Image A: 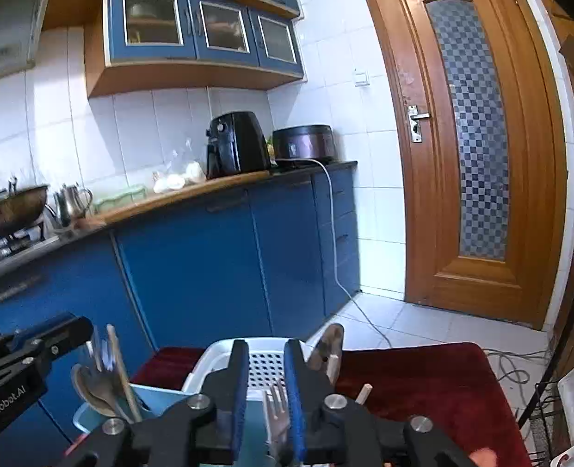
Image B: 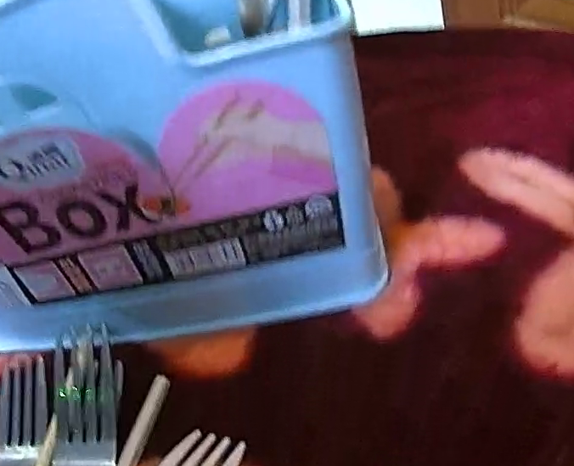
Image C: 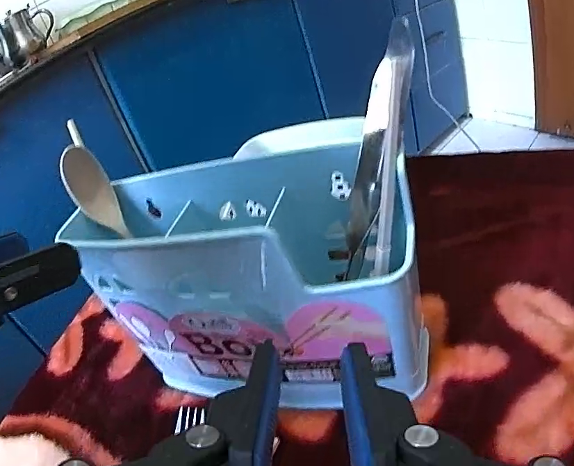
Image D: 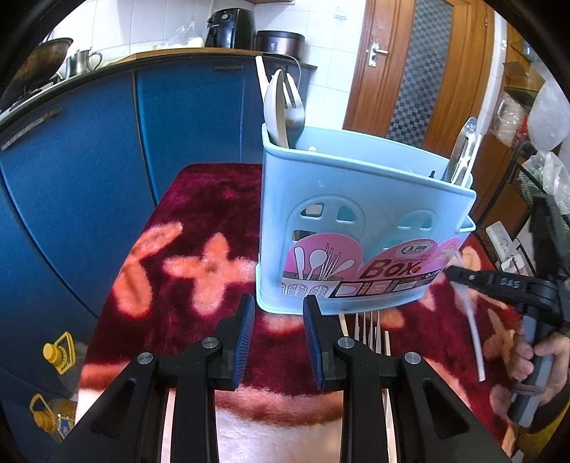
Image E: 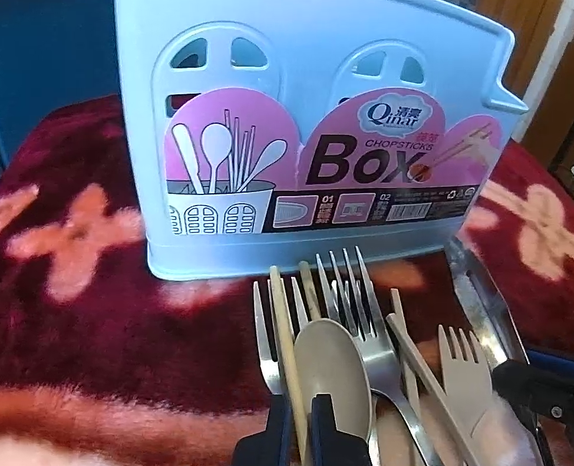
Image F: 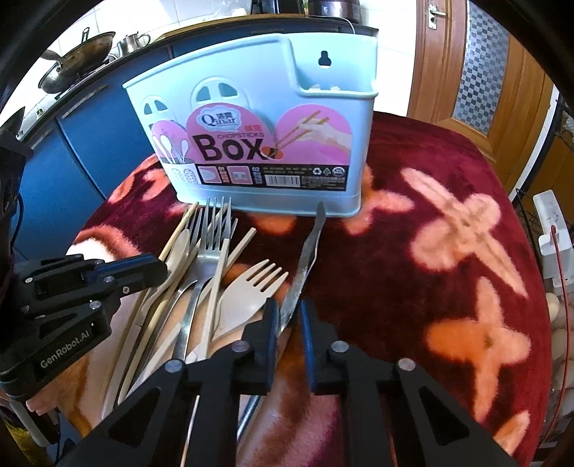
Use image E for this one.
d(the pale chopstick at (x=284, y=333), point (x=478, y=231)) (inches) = 7
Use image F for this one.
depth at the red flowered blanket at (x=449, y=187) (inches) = 8
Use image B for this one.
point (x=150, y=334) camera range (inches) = 8
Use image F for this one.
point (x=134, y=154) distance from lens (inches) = 20
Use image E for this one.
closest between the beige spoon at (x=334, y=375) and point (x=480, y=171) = beige spoon at (x=334, y=375)
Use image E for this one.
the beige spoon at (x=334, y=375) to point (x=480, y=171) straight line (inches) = 5
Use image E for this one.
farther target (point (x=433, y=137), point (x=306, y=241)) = point (x=306, y=241)
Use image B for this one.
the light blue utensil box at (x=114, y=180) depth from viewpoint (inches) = 6
